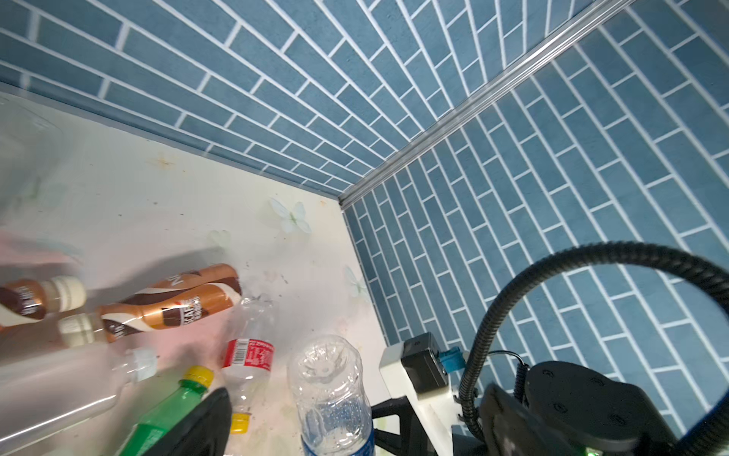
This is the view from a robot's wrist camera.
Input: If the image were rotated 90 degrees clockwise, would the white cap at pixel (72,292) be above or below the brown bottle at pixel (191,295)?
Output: Above
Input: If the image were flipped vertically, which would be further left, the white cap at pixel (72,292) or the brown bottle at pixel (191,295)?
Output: The white cap
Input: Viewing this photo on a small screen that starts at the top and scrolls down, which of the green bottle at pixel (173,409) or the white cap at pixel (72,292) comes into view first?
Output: The white cap
